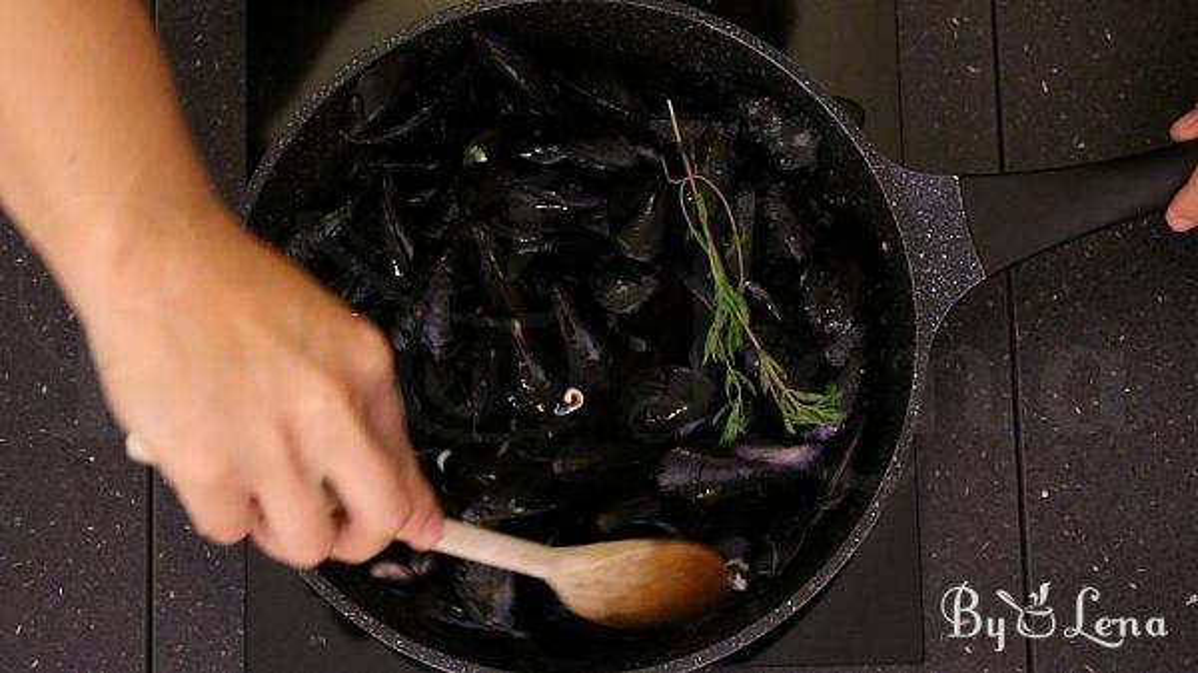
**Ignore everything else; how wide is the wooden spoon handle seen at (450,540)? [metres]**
Looks like 0.013 m.

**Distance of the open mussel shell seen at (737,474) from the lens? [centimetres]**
I'd say 80.9 cm.

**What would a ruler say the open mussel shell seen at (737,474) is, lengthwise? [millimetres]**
I'd put the open mussel shell seen at (737,474) at 67 mm.

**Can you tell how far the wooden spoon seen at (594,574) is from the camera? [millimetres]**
It's 789 mm away.

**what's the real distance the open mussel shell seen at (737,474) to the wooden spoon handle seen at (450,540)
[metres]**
About 0.134 m.

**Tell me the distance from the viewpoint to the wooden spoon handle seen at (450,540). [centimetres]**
It's about 73.8 cm away.

